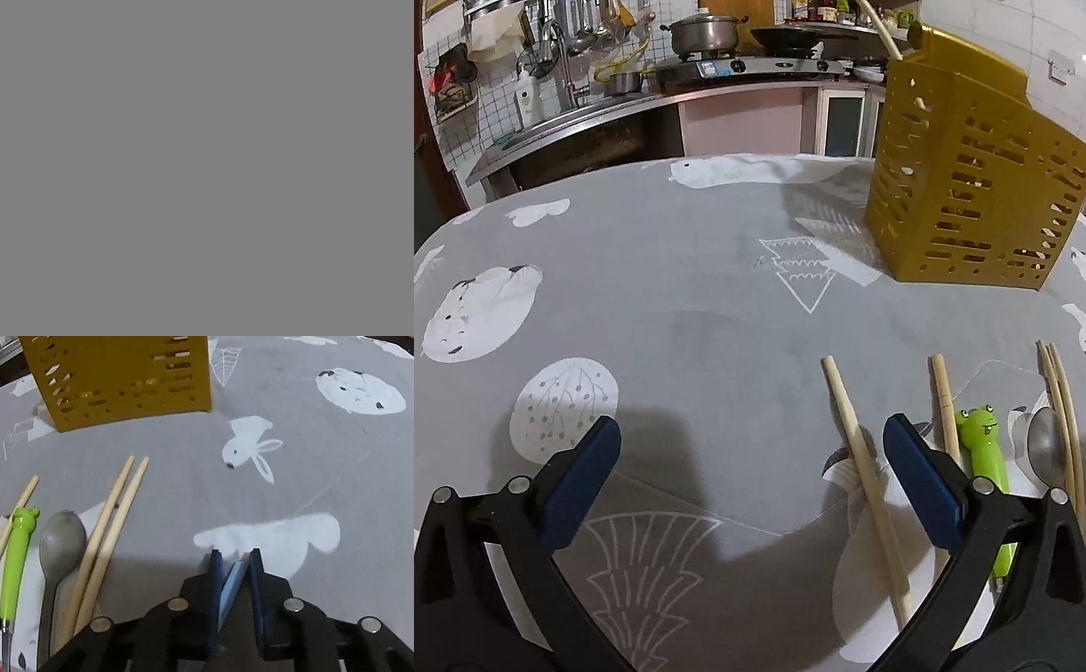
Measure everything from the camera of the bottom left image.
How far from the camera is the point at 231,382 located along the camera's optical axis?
0.221 meters

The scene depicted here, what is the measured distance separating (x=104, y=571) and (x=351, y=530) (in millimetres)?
138

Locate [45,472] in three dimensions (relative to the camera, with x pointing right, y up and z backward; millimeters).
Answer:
(-133, 23, -176)

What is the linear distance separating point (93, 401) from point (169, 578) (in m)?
0.158

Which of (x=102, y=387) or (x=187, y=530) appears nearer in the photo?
(x=187, y=530)

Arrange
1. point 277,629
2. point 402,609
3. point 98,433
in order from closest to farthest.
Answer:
1. point 277,629
2. point 402,609
3. point 98,433

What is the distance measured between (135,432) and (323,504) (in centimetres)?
14.8

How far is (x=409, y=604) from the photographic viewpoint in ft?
0.316

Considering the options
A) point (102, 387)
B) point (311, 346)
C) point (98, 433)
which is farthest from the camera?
point (311, 346)

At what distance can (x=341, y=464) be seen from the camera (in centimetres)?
15.5

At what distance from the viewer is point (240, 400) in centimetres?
20.4

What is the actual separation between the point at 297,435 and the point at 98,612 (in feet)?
0.568

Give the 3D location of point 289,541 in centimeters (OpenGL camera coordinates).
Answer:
(4.3, -2.0, -12.8)

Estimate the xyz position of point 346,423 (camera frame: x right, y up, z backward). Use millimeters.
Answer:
(114, 66, -178)

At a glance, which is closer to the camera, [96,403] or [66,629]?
[66,629]

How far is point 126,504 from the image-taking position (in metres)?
0.148

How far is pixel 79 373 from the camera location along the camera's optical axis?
164 millimetres

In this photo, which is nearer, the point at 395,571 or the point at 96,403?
the point at 395,571

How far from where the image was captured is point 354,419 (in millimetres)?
181

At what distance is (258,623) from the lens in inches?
2.98

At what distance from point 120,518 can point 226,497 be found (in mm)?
63

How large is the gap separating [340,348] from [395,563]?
1.004 feet

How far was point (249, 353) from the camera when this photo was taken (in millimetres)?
254
